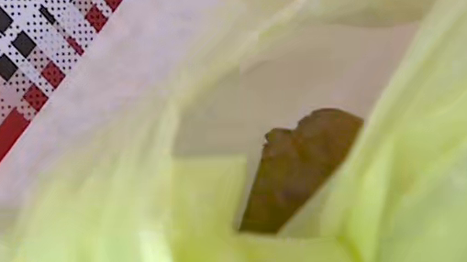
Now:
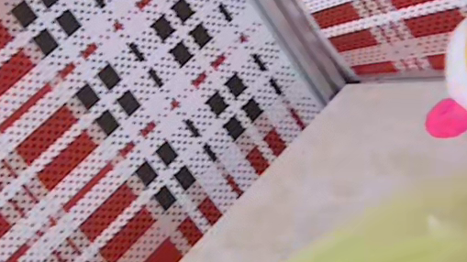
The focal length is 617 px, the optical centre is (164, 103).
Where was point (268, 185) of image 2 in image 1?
[107, 38]
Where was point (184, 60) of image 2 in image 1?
out of view
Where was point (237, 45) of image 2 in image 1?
out of view
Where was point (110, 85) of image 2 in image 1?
out of view
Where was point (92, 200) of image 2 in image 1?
out of view
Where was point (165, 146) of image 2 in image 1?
out of view
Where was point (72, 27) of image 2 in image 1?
out of view
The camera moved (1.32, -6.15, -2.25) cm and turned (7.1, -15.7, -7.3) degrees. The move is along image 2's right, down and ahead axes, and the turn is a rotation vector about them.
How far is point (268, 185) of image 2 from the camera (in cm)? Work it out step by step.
In image 1: (107, 38)
Lens distortion: small, but non-square pixels can throw off triangulation
Estimated depth ≈ 61.0 cm
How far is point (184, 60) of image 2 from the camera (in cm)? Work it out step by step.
In image 1: out of view, so can't triangulate
Estimated depth ≈ 69.0 cm
